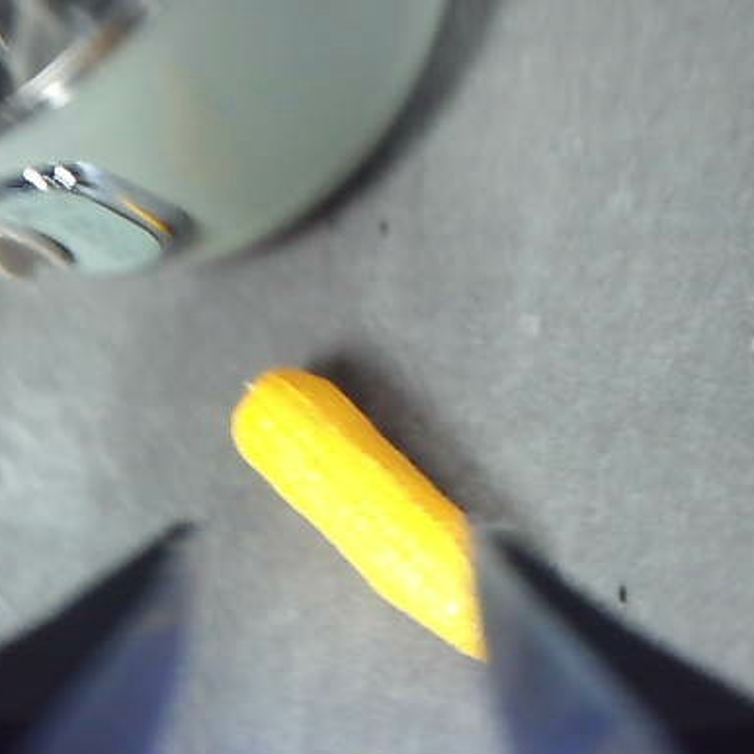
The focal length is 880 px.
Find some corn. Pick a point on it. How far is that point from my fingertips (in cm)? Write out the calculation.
Where the fingertips would meet: at (352, 583), depth ≈ 12.3 cm
Corn: at (297, 428), depth ≈ 31.9 cm
Ahead = object depth - fingertip depth = 31.9 - 12.3 = 19.6 cm
Right of the fingertips ≈ -1.8 cm
Down from the fingertips ≈ -0.9 cm
Total distance = sqrt(ahead^2 + right^2 + down^2) = sqrt(19.6^2 + (-1.8)^2 + (-0.9)^2) = 19.7 cm
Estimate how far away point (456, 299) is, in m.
0.333
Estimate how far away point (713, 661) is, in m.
0.264
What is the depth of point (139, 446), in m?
0.398
